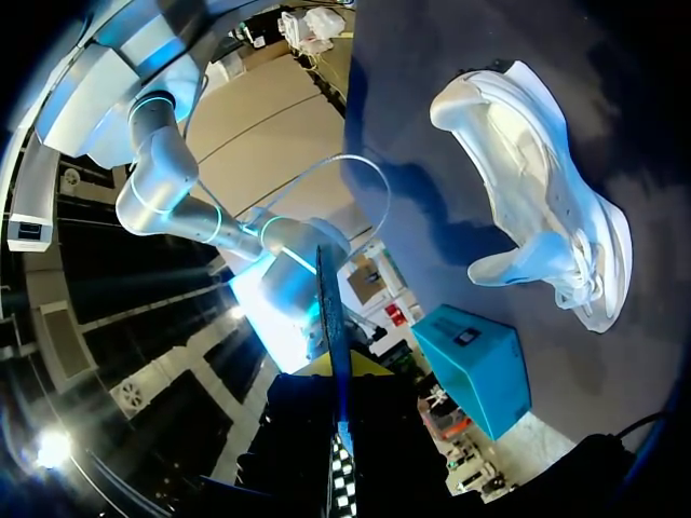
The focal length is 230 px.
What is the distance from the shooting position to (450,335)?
0.514 meters

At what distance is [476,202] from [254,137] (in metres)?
2.354

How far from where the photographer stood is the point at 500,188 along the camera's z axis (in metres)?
0.163

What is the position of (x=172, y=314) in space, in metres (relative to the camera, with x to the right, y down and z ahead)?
(-3.732, 1.092, 3.860)

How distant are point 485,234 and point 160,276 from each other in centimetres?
573.2

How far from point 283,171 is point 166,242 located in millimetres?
4631

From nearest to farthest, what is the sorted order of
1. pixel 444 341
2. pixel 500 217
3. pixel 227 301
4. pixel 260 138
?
pixel 500 217 → pixel 444 341 → pixel 260 138 → pixel 227 301

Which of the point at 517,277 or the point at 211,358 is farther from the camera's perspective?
the point at 211,358

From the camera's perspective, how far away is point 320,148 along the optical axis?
81.98 inches

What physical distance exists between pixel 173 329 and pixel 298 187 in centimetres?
417.9

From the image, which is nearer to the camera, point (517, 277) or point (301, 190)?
point (517, 277)

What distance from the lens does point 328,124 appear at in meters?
2.075

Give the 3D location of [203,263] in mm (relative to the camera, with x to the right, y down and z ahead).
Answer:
(-3734, -16, 5274)

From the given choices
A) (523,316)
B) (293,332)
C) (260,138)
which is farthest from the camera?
(260,138)

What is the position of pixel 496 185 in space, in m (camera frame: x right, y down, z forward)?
(0.137, -0.071, 0.163)

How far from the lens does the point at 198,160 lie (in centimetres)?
189.8

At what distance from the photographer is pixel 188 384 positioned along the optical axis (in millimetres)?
3443

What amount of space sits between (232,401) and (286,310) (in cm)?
567.0

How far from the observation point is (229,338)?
5.178m

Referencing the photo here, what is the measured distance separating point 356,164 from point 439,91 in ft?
1.649

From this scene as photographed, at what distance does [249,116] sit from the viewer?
1.938 metres

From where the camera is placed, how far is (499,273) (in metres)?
0.111

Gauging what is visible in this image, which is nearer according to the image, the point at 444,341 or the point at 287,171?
the point at 444,341
